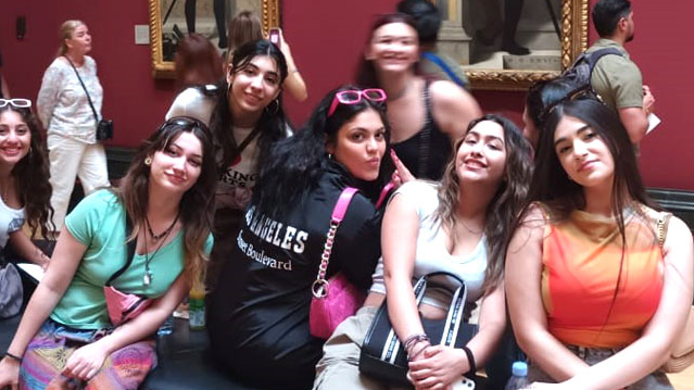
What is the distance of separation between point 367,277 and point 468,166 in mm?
496

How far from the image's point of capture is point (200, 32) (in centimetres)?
939

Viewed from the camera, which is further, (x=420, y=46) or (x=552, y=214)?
(x=420, y=46)

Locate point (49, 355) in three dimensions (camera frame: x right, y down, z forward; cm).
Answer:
(-99, 53, 354)

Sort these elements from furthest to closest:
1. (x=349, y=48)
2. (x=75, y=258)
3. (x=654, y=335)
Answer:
(x=349, y=48) → (x=75, y=258) → (x=654, y=335)

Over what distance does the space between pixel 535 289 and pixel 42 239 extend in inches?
114

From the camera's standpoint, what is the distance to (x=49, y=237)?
4881mm

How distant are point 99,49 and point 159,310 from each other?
271 inches

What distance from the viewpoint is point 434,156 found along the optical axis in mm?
4144

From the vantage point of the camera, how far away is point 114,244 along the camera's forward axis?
3621 mm

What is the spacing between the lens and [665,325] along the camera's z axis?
2980mm

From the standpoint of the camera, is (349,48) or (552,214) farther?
(349,48)

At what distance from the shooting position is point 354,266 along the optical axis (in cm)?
341

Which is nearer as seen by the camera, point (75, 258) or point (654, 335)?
point (654, 335)

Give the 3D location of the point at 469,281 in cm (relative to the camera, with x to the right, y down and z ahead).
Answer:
(37, 27, 328)

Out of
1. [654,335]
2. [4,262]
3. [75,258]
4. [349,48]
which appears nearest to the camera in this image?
[654,335]

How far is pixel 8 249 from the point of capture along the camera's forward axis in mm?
4570

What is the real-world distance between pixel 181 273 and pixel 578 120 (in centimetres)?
146

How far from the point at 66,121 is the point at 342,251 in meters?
4.95

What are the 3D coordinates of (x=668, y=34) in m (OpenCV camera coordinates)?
(2.12, -1.06, 7.13)

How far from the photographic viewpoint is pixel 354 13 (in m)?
8.45

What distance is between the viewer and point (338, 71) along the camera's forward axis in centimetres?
858

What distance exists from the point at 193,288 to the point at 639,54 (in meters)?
4.19
